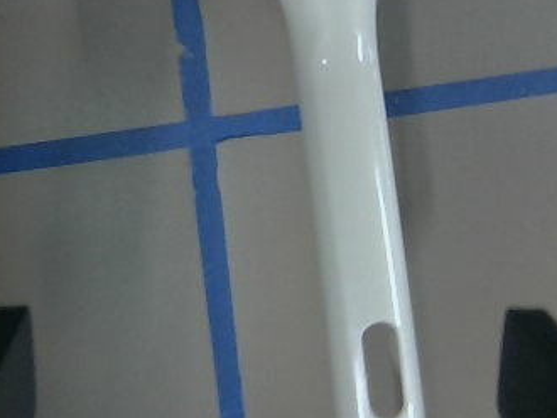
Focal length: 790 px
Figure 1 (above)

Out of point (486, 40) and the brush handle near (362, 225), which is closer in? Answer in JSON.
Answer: {"value": "brush handle near (362, 225)"}
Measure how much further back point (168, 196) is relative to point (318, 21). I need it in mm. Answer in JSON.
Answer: {"value_mm": 71}
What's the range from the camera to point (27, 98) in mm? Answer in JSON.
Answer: {"value_mm": 259}
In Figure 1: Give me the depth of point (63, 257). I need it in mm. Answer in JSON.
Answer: {"value_mm": 283}
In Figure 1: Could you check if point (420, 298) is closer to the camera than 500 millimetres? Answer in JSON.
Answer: {"value": true}
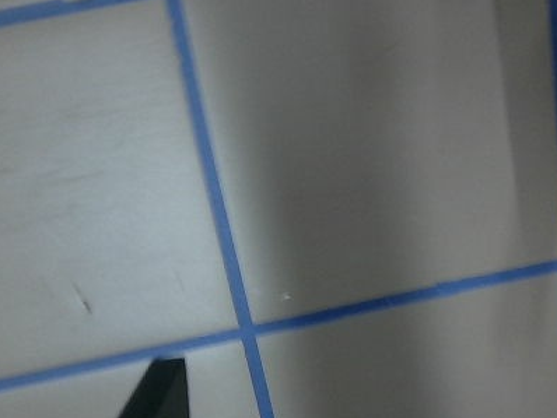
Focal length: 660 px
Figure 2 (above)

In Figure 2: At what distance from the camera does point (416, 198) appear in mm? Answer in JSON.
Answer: {"value_mm": 443}
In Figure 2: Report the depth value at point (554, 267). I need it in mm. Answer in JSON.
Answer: {"value_mm": 458}
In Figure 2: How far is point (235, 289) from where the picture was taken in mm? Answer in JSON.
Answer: {"value_mm": 459}
